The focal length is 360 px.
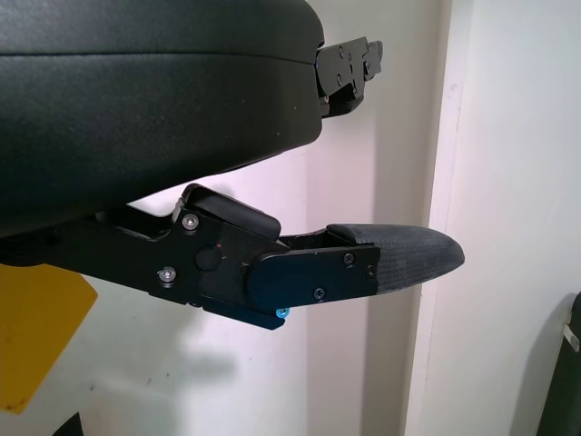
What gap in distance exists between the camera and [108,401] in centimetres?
23.6

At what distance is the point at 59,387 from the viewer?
0.20m
